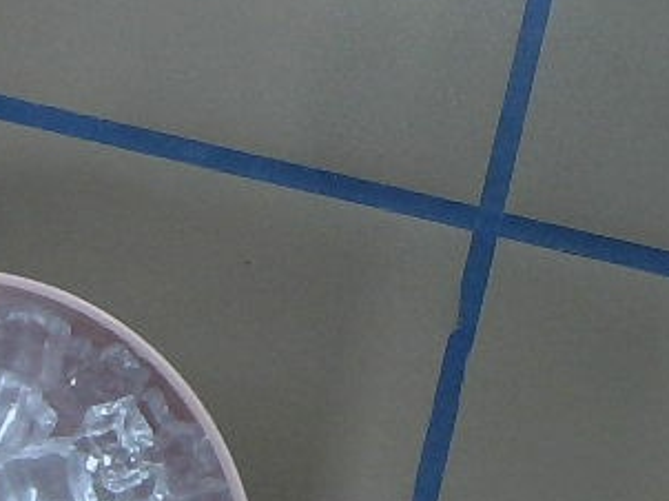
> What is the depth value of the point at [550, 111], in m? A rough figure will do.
Estimated at 0.41 metres.
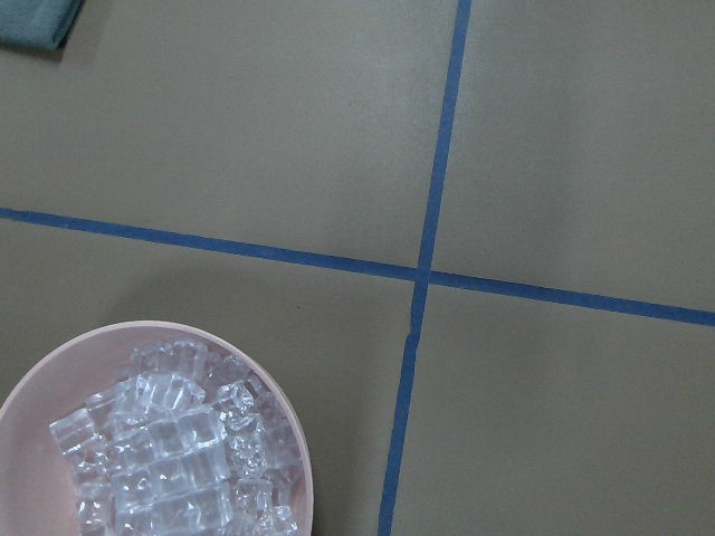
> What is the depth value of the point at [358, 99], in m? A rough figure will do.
Estimated at 0.41 metres.
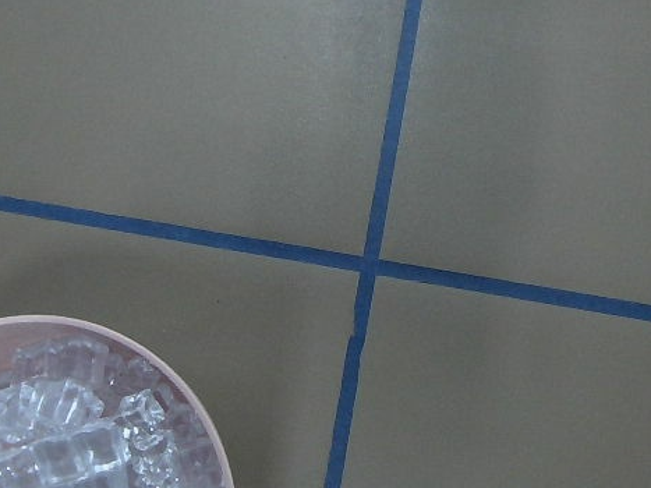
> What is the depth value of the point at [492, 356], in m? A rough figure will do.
Estimated at 0.40 metres.
